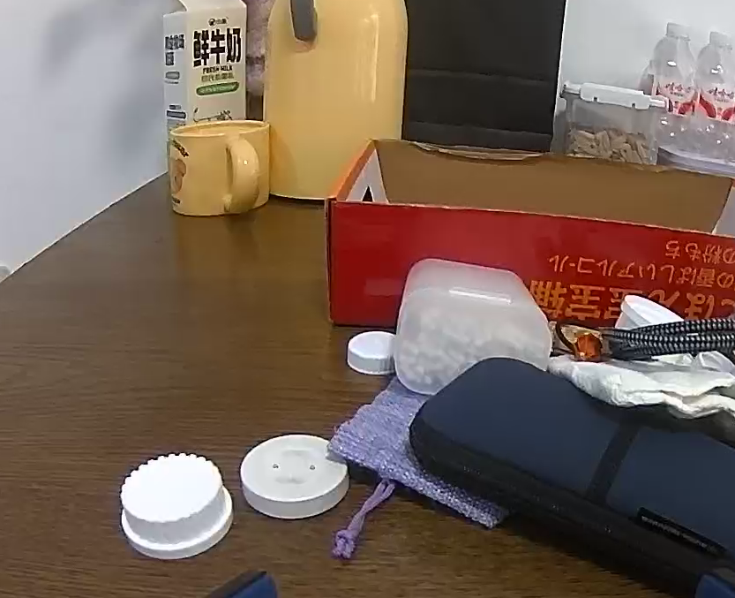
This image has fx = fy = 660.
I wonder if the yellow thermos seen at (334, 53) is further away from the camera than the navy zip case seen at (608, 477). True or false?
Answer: True.
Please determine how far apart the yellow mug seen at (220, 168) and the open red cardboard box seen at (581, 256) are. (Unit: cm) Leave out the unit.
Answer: 35
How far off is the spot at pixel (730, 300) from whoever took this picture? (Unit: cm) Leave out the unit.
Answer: 35
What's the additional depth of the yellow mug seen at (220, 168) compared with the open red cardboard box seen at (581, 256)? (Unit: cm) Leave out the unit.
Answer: 23
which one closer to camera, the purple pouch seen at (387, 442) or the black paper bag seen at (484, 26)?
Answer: purple pouch
